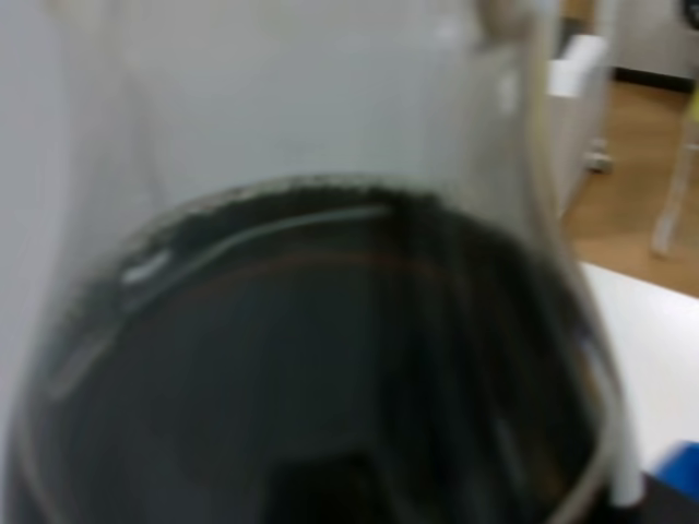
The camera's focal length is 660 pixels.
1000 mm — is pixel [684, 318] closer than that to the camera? yes
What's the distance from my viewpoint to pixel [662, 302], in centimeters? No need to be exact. 56 cm
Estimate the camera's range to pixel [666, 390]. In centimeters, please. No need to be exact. 48 cm
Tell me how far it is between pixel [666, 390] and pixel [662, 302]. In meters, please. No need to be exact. 0.10 m
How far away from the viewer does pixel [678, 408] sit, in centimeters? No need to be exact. 47 cm
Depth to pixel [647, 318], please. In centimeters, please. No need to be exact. 55 cm
